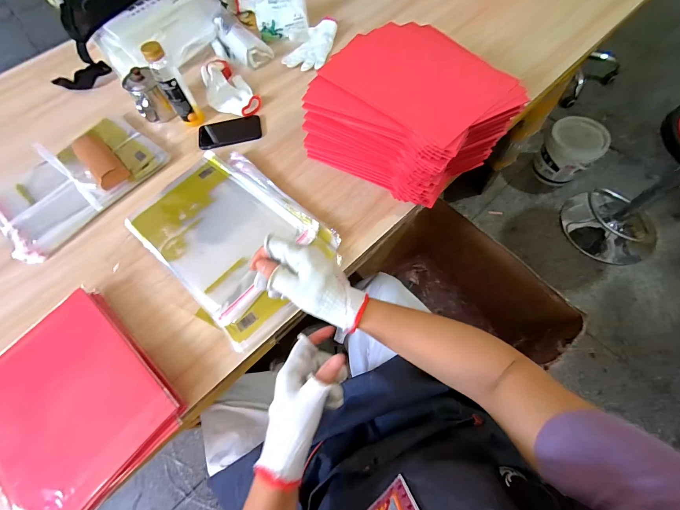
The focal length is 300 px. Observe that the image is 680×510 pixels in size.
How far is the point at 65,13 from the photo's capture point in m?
0.748

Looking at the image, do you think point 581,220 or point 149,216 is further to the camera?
point 581,220

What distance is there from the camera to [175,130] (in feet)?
2.414

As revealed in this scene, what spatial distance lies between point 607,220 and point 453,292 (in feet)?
2.749

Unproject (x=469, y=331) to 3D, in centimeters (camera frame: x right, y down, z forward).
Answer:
(14.9, 8.9, 34.4)

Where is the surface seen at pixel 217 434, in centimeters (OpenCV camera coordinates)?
(-22.1, 32.5, 53.9)

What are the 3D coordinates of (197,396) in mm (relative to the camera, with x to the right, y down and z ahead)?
(-225, 223, 469)

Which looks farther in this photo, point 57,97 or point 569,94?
point 569,94

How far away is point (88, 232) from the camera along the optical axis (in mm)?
614

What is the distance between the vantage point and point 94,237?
1.991 ft

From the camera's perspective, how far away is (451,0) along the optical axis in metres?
0.929

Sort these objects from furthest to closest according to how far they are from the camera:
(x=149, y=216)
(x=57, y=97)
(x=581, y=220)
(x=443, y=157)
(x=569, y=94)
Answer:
1. (x=569, y=94)
2. (x=581, y=220)
3. (x=57, y=97)
4. (x=149, y=216)
5. (x=443, y=157)

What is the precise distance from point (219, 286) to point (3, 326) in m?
0.382

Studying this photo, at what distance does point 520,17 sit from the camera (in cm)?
85.7

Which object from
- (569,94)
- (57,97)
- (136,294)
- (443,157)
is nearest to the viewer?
(443,157)

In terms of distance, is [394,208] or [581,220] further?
[581,220]

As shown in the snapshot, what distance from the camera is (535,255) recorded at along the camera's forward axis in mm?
1394

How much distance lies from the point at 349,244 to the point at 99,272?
1.583 ft

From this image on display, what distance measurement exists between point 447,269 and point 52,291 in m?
1.192

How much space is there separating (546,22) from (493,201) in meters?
0.875

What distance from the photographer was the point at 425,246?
1244 millimetres

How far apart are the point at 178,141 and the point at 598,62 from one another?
232.7 cm

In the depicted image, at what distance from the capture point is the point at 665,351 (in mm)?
1141
